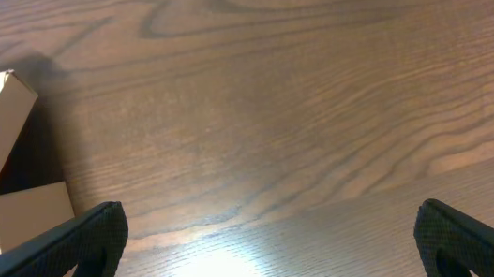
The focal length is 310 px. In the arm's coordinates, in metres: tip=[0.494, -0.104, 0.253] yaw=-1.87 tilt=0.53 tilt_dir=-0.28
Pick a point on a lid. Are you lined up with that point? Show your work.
Lid: at (4, 98)
Going straight down, the gripper lands at: (272, 163)
Gap right in the picture: about -0.275 m
Gap up in the picture: about 0.068 m
Picture right, in the arm's axes = (cos(yaw), sin(yaw)) = (cos(-1.87), sin(-1.87)) = (-0.295, -0.956)
Picture up, in the arm's axes = (-sin(yaw), cos(yaw)) = (0.956, -0.295)
Move = gap right * picture right + gap up * picture up = -0.275 * (-0.295, -0.956) + 0.068 * (0.956, -0.295) = (0.146, 0.243) m
Target = tip + move = (0.494, -0.104) + (0.146, 0.243) = (0.640, 0.139) m
Distance to move = sqrt(0.146^2 + 0.243^2) = 0.283 m
Lined up (within 0.02 m)? 0.283 >= 0.02, so no
